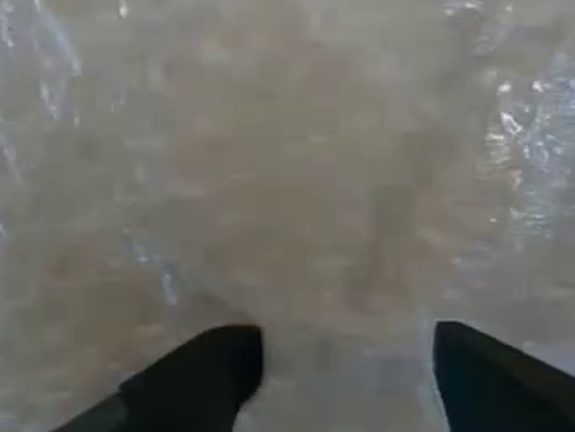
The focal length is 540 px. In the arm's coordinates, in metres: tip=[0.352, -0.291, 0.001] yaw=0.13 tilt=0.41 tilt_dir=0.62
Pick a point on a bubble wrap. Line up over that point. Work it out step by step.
Bubble wrap: pixel (284, 164)
Where the gripper would land: (333, 341)
Error right in the picture ≈ -0.010 m
Error up in the picture ≈ 0.037 m
Picture right, in the arm's axes = (cos(yaw), sin(yaw)) = (cos(0.13), sin(0.13)) = (0.992, 0.130)
Picture up, in the arm's axes = (-sin(yaw), cos(yaw)) = (-0.130, 0.992)
Move = error right * picture right + error up * picture up = -0.010 * (0.992, 0.130) + 0.037 * (-0.130, 0.992) = (-0.015, 0.035) m
New position = tip + move = (0.352, -0.291) + (-0.015, 0.035) = (0.337, -0.256) m
Distance to move = sqrt((-0.015)^2 + 0.035^2) = 0.038 m
Lined up already (within 0.02 m)? 0.038 >= 0.02, so no
